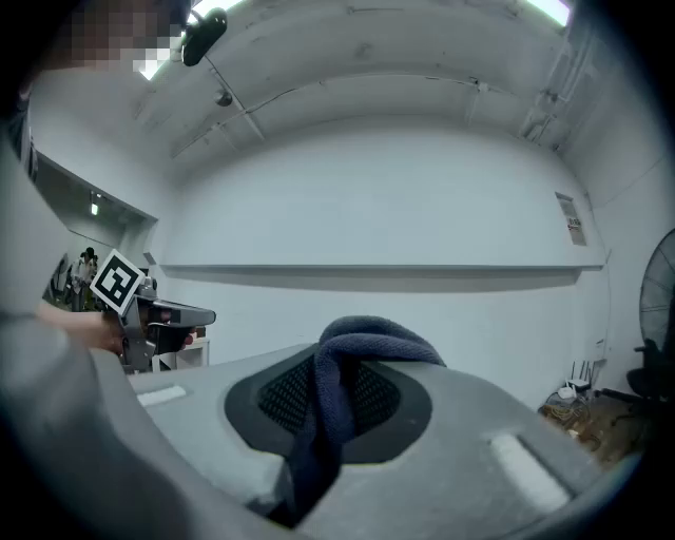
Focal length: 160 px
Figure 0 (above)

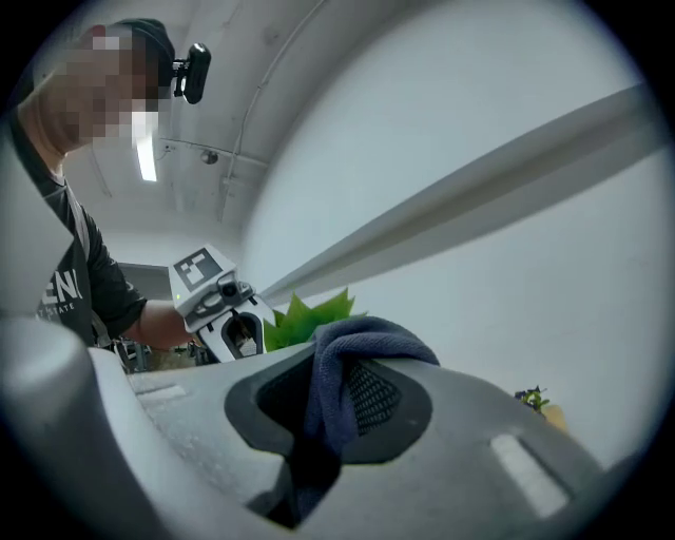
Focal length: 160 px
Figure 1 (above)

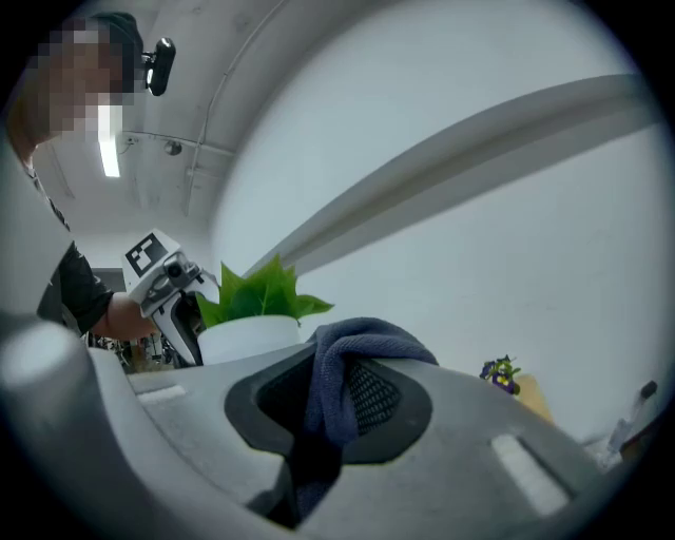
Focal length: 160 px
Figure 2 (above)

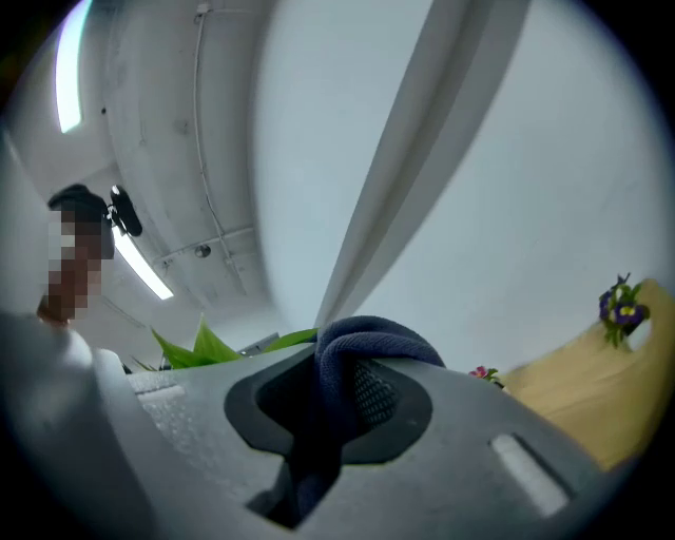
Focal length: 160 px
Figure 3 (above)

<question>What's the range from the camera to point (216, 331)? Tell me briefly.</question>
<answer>The z-distance from the camera to point (216, 331) is 2496 millimeters.</answer>
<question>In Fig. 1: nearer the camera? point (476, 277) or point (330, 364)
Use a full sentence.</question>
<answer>The nearer to the camera, of point (476, 277) and point (330, 364), is point (330, 364).</answer>
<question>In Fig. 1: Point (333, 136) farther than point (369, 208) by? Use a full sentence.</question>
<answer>Subtracting the depth of point (369, 208) from that of point (333, 136) gives 191 millimeters.</answer>
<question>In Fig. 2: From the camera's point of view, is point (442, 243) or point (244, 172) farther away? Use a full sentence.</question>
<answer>When point (244, 172) and point (442, 243) are compared by camera distance, the farther is point (244, 172).</answer>
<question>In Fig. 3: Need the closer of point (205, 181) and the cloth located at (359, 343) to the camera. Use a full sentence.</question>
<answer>Weighing point (205, 181) against the cloth located at (359, 343) for camera distance, the nearer is the cloth located at (359, 343).</answer>
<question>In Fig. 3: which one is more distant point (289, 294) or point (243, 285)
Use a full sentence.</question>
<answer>Depth comparison of point (289, 294) and point (243, 285): the farther is point (243, 285).</answer>
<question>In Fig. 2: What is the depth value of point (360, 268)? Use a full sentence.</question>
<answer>The distance from the camera to point (360, 268) comes out to 658 millimeters.</answer>
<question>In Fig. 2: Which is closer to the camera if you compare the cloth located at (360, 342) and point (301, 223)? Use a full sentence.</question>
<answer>In the comparison between the cloth located at (360, 342) and point (301, 223), the closer to the camera is the cloth located at (360, 342).</answer>
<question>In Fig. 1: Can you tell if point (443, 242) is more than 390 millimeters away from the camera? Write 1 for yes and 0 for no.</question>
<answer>1</answer>
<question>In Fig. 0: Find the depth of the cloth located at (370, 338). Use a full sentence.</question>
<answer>The range from the camera to the cloth located at (370, 338) is 84 millimeters.</answer>
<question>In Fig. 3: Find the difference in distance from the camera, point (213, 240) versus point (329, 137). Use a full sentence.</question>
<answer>From the viewpoint, point (213, 240) is farther than point (329, 137) by approximately 1294 millimeters.</answer>
